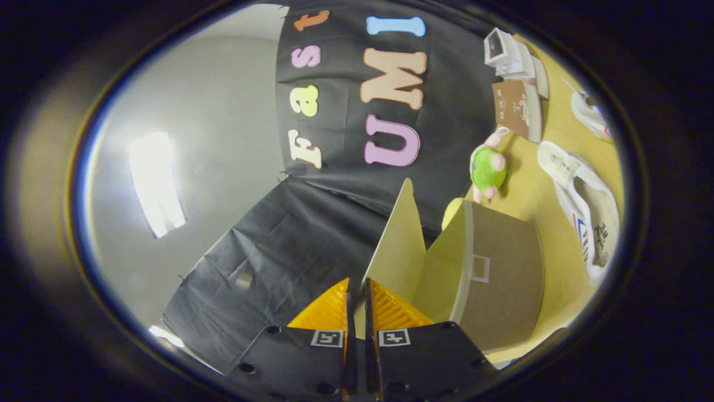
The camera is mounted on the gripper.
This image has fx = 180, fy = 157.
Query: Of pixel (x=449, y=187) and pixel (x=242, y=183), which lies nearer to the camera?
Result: Pixel (x=449, y=187).
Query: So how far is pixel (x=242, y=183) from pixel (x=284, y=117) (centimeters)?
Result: 67.7 cm.
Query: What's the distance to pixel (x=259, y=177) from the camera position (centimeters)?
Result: 134.5 cm.
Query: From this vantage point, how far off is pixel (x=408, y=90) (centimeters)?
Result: 66.6 cm.
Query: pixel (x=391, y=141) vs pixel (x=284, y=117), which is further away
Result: Pixel (x=284, y=117).
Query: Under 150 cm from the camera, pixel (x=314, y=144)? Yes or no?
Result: Yes.
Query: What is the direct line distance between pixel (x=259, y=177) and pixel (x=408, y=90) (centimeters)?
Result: 131.6 cm.
